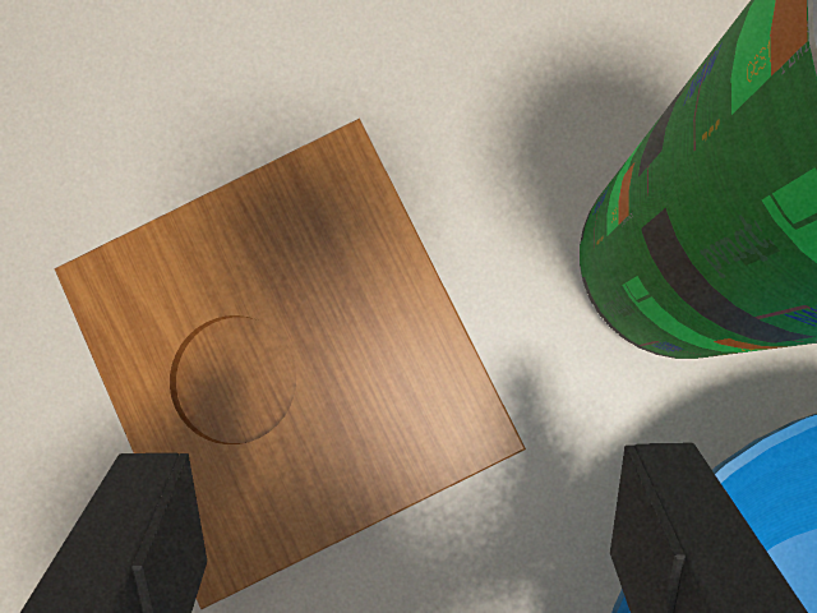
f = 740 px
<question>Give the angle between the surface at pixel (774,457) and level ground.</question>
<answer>53°</answer>
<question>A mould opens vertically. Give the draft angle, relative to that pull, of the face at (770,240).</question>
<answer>0°</answer>
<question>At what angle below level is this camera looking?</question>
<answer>83°</answer>
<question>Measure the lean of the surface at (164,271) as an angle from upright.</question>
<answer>90°</answer>
